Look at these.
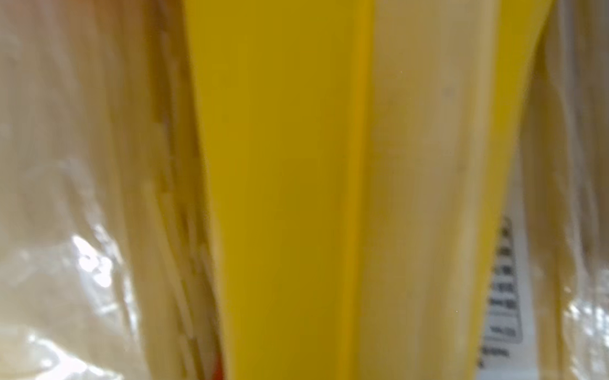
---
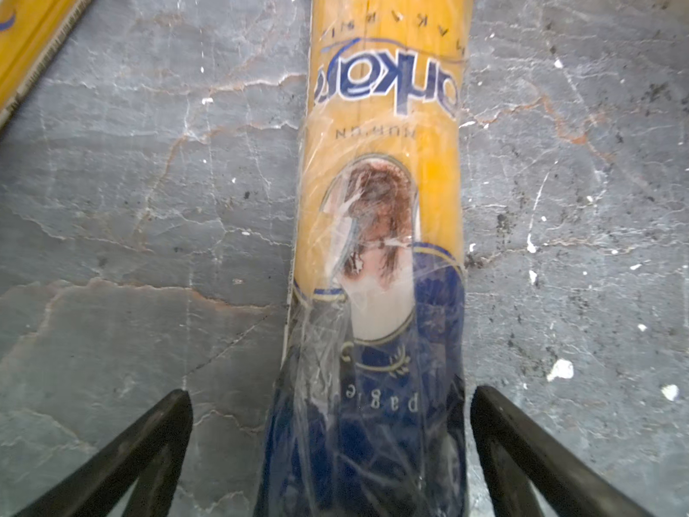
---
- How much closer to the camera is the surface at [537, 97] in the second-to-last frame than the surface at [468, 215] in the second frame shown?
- 6.4 centimeters
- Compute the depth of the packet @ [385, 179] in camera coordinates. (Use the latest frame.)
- About 9.5 centimeters
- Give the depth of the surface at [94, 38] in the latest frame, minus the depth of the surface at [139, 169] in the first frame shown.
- 4.6 centimeters
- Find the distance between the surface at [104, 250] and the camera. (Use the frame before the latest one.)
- About 7.4 centimeters
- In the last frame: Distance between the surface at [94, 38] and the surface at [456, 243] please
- About 17.4 centimeters
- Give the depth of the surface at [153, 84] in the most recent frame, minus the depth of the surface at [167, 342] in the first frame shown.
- 3.9 centimeters
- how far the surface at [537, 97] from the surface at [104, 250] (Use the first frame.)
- About 8.8 centimeters
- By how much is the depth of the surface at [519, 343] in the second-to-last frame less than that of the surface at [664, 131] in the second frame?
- 7.6 centimeters
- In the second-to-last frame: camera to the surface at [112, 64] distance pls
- About 7.0 centimeters
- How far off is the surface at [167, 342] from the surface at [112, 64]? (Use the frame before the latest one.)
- About 5.3 centimeters
